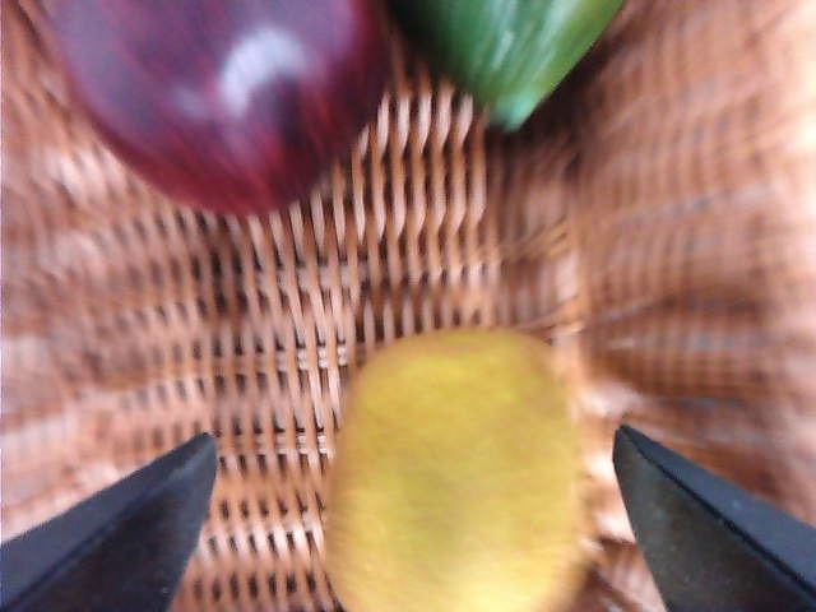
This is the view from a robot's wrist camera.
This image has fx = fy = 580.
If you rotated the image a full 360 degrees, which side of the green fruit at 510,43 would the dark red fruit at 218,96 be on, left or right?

left

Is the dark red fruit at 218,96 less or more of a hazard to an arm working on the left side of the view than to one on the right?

more

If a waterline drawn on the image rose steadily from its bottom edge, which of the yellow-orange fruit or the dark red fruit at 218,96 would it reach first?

the yellow-orange fruit

